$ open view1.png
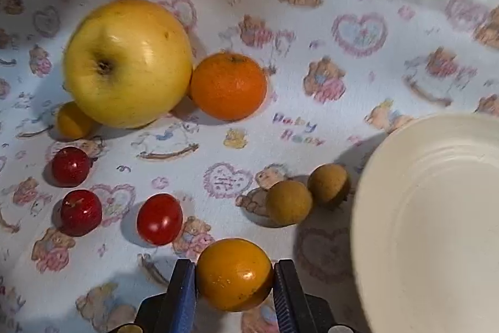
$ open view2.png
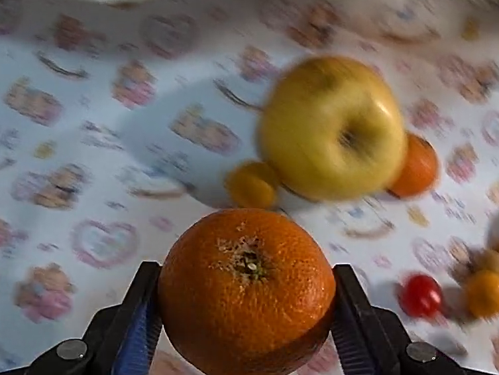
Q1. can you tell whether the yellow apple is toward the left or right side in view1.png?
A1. Left

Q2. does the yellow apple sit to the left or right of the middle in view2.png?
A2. Right

